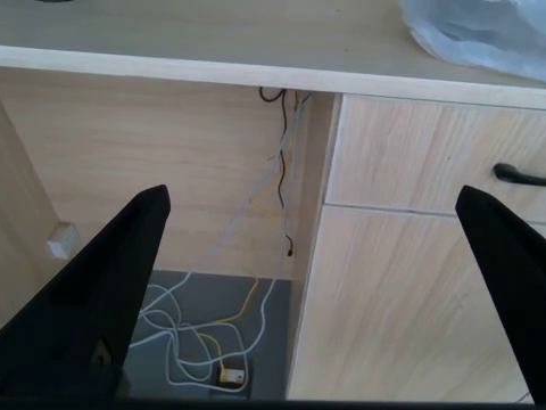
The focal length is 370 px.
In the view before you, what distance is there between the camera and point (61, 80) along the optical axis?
818mm

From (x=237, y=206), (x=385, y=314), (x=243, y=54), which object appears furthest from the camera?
(x=237, y=206)

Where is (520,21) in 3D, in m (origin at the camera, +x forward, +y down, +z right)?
(0.290, -0.149, 0.200)

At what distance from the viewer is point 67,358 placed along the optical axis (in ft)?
0.224

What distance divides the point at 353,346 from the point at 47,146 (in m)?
0.866

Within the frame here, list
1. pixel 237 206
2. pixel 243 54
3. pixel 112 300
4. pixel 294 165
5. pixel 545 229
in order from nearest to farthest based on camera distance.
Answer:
pixel 112 300 → pixel 243 54 → pixel 545 229 → pixel 294 165 → pixel 237 206

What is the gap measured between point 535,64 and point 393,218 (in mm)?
190

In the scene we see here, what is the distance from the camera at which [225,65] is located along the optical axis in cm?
31.2

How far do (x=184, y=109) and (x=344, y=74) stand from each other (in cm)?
60.2

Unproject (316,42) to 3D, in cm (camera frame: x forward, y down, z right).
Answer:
(35.0, -15.4, 4.2)

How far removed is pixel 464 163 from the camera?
1.150 feet

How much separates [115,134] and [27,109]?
0.199 m

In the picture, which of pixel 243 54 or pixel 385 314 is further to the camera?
pixel 385 314

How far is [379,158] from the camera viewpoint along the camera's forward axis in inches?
14.07

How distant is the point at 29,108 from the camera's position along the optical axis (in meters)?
0.873

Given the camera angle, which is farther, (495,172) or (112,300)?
(495,172)

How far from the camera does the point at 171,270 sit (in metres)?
1.219

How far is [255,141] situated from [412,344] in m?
0.550

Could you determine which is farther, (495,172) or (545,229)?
(545,229)

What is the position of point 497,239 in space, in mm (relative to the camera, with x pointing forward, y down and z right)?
(103, 10, 65)

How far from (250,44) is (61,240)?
956 millimetres

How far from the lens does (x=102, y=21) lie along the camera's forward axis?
37.6cm

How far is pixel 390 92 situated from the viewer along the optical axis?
0.311 metres
